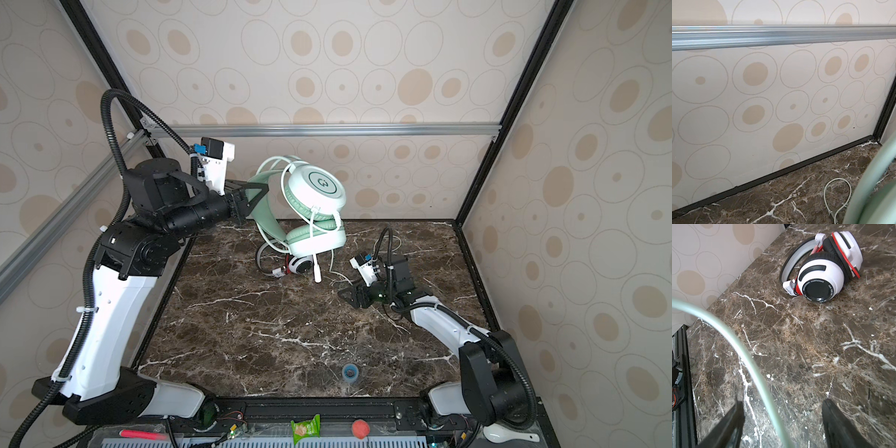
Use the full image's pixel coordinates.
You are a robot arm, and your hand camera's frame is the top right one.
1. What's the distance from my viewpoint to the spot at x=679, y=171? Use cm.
65.5 centimetres or so.
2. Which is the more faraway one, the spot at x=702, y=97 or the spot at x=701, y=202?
The spot at x=701, y=202 is the more distant one.
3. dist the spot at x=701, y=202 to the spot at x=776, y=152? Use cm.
Roughly 22.8 centimetres in a straight line.
